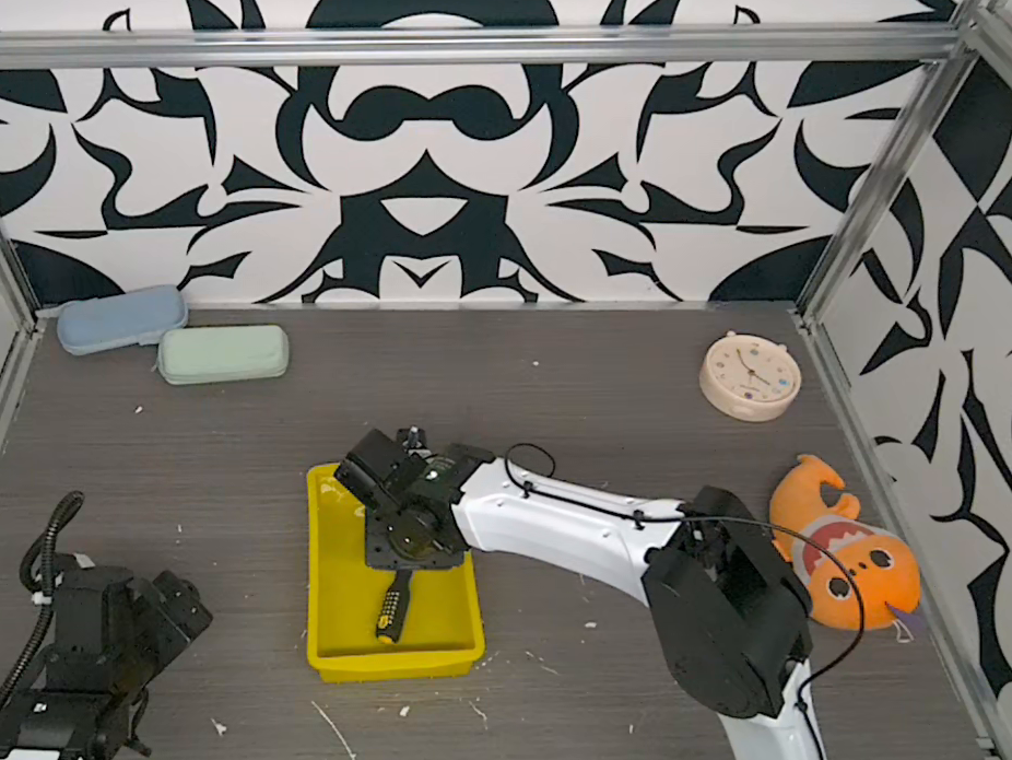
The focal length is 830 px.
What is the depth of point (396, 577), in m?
0.94
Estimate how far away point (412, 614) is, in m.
0.92
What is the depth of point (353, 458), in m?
0.76
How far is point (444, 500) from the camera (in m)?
0.66
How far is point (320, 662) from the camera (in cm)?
82.7
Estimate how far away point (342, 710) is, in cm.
86.5
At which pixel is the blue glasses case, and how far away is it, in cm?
(83, 327), 118.1 cm
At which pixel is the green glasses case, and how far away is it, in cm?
(234, 350), 114.5 cm
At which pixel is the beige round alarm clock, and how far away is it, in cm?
(748, 377), 112.2 cm
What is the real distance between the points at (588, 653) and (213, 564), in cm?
43.8
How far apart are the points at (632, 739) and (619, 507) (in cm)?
38.9
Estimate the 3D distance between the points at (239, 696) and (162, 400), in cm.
42.7
